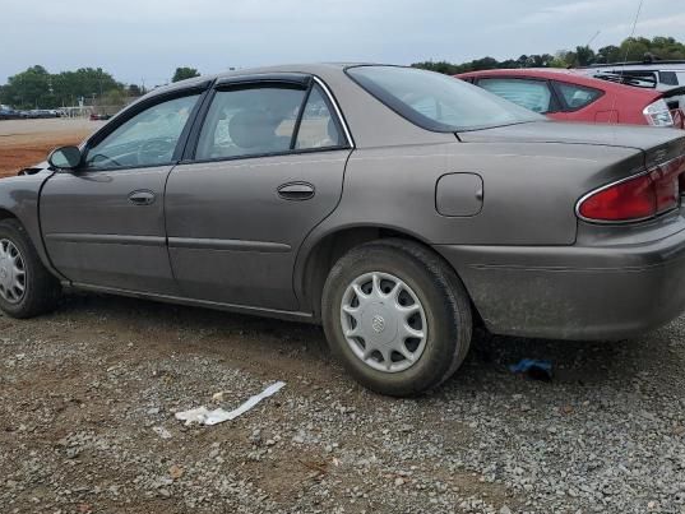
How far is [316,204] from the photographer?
3368mm

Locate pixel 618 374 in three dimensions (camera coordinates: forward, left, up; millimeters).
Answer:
(3464, -1334, -568)

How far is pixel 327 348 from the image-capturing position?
4.06 meters

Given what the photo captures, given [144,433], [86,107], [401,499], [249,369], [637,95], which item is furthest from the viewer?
[86,107]

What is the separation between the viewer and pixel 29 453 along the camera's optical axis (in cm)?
309

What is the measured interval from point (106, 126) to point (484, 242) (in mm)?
2673

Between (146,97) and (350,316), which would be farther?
(146,97)

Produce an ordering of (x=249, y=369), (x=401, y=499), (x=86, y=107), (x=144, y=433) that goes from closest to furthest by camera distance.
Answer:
(x=401, y=499)
(x=144, y=433)
(x=249, y=369)
(x=86, y=107)

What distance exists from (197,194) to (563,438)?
216cm

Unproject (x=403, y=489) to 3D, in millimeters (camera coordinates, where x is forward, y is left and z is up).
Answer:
(2654, -225, -850)

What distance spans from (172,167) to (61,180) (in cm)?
102

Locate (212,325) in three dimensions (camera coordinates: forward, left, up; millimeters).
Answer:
(4546, 814, -431)

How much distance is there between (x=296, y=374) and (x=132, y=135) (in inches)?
71.3

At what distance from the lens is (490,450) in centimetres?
286

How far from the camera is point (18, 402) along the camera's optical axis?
3.60 meters

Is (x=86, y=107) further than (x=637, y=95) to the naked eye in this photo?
Yes

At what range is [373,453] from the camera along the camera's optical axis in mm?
2915

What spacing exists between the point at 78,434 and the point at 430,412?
1.56 meters

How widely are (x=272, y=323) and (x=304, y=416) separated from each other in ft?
4.34

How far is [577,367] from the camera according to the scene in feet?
11.7

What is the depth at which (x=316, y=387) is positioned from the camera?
140 inches

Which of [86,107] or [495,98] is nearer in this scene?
[495,98]

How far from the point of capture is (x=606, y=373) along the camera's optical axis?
137 inches
